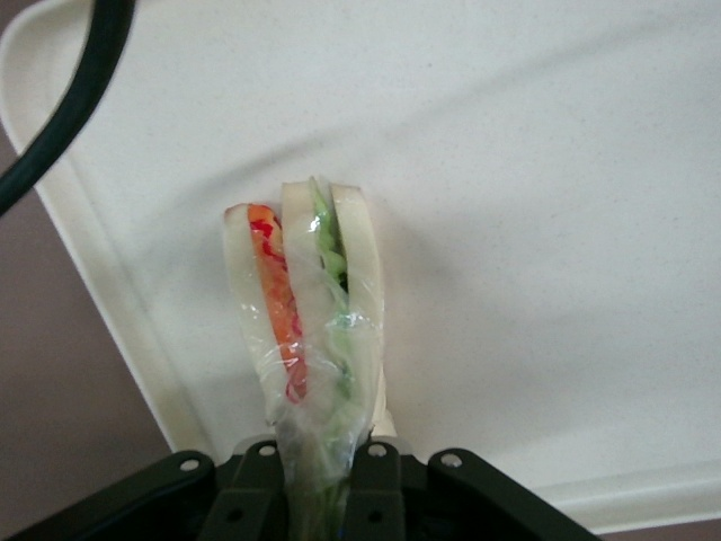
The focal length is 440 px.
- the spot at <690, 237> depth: 6.5 inches
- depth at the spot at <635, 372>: 7.2 inches
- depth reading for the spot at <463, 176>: 6.5 inches
